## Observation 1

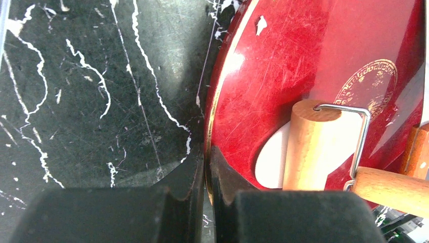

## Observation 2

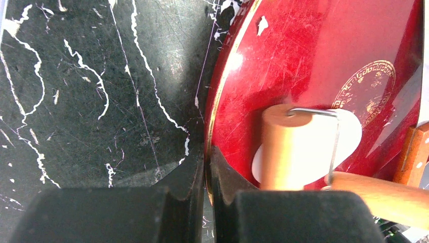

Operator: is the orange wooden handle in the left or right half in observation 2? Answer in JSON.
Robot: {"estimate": "right"}
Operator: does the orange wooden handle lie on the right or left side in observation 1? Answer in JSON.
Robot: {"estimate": "right"}
